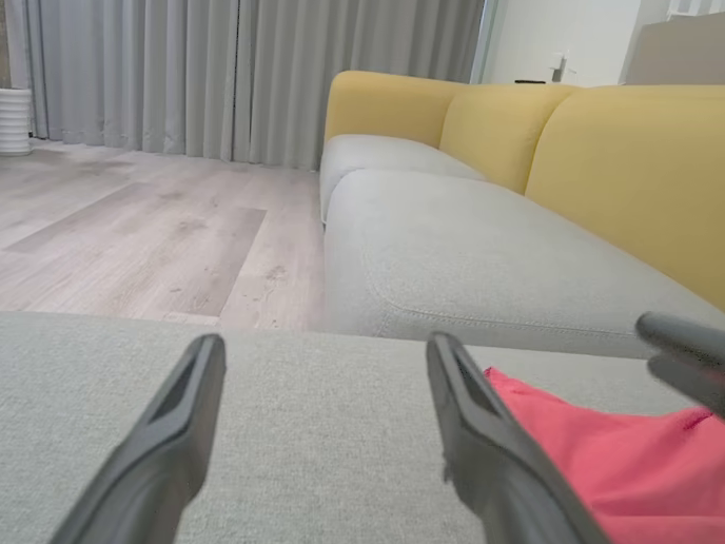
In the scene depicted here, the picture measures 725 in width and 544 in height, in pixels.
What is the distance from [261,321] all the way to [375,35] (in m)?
2.72

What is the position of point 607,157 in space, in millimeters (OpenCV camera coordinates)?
(563, -263, 1247)

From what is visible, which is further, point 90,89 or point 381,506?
point 90,89

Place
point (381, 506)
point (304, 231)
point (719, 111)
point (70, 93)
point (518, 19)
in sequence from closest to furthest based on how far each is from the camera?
point (381, 506) → point (719, 111) → point (304, 231) → point (518, 19) → point (70, 93)

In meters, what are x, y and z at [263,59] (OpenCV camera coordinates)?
(-0.648, -1.384, 3.405)

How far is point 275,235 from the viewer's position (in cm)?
199.1

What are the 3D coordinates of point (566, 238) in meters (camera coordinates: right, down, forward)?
(0.366, -0.059, 0.965)

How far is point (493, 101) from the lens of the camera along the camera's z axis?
81.63 inches

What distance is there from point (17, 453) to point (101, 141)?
3.73 meters

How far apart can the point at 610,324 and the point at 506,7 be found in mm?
2835

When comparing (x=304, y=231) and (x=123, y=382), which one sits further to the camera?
(x=304, y=231)

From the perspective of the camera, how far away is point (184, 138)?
3.51 meters

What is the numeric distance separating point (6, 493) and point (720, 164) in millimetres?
1056

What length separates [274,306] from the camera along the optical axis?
1.37 meters

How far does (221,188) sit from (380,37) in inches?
61.16

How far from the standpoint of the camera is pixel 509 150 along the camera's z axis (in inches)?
71.58

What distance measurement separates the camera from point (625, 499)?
0.741 feet

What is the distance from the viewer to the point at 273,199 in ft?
8.50

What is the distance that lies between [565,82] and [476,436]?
7.810 ft

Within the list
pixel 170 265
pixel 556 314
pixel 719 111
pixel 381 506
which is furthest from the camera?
pixel 170 265

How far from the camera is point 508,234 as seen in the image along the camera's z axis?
911 millimetres

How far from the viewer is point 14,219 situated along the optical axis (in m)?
1.75

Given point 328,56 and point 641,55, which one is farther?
point 328,56
